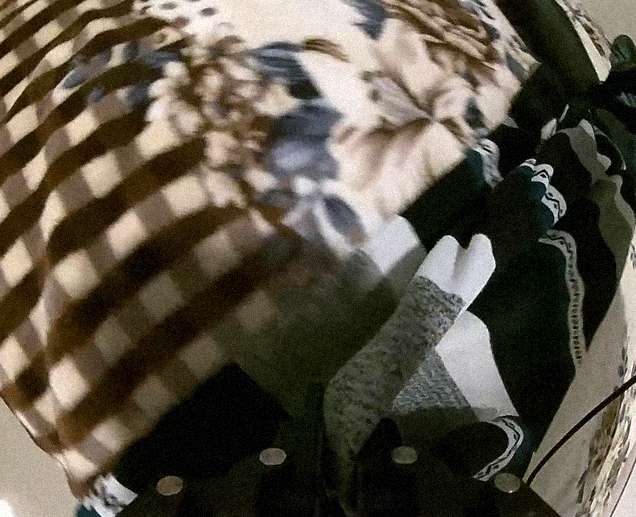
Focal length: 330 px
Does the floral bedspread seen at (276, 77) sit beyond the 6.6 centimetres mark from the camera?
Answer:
Yes
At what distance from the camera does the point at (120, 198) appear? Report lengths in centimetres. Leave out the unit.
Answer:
13
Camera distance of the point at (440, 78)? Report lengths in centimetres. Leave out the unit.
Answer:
22
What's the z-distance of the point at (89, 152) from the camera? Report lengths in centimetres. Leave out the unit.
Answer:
12
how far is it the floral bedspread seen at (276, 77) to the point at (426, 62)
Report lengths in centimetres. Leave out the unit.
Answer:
13
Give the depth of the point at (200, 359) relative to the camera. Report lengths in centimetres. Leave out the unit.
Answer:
13
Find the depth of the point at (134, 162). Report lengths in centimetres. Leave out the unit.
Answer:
13
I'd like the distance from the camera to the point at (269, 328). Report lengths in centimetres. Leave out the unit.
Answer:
14
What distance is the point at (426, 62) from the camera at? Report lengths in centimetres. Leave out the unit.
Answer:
22
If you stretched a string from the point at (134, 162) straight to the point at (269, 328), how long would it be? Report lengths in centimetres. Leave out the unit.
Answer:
10
